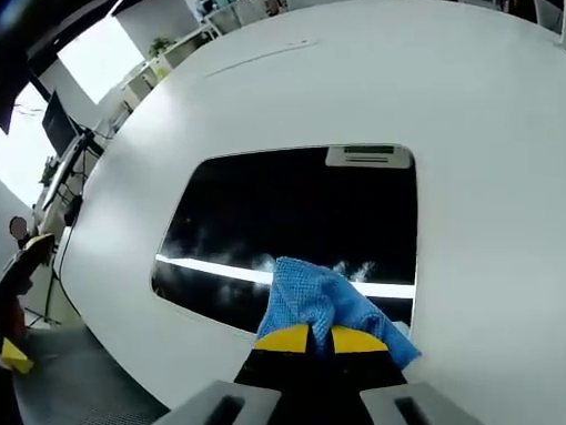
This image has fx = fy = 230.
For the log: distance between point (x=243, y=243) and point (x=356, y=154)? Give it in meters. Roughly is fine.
about 0.12 meters
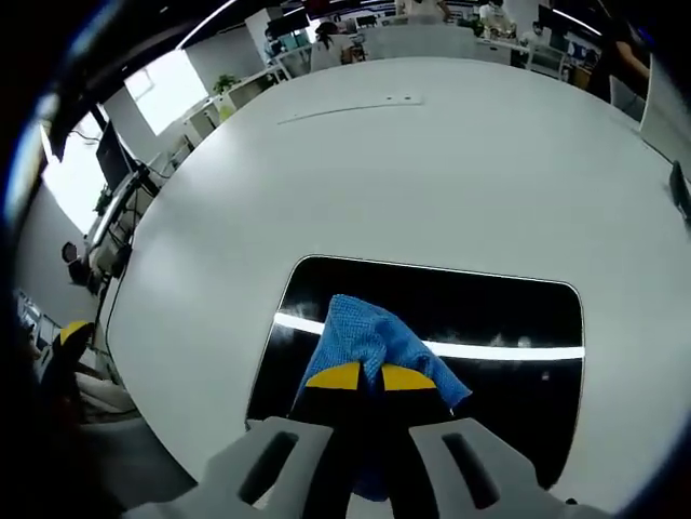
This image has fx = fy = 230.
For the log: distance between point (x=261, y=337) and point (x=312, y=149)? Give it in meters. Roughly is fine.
about 0.26 meters
